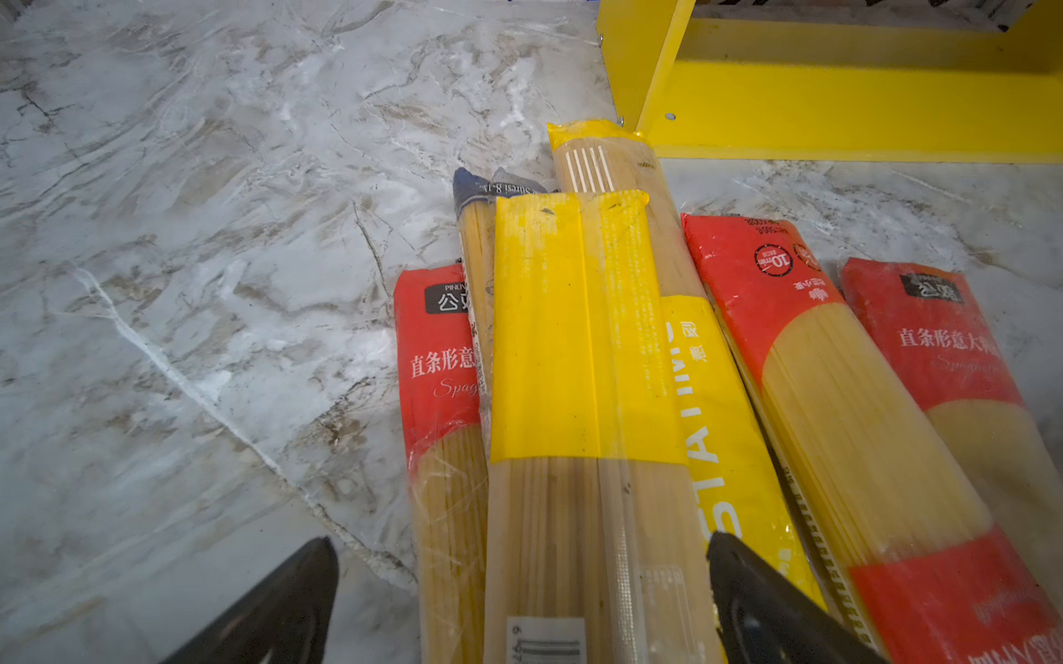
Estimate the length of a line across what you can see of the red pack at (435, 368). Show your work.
Physical size: about 9.8 cm
Endpoints: (424, 270), (443, 435)
Apparent size = sqrt((443 - 424)^2 + (435 - 270)^2) = 166 px
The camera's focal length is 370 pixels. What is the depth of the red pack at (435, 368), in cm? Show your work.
Distance = focal length * physical size / apparent size = 370 * 9.8 / 166 = 21.8 cm
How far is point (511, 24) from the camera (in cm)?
41.0
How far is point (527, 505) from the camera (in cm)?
13.4
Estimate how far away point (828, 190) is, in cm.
32.8
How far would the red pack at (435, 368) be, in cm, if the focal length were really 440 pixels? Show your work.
Distance = focal length * physical size / apparent size = 440 * 9.8 / 166 = 26.0 cm
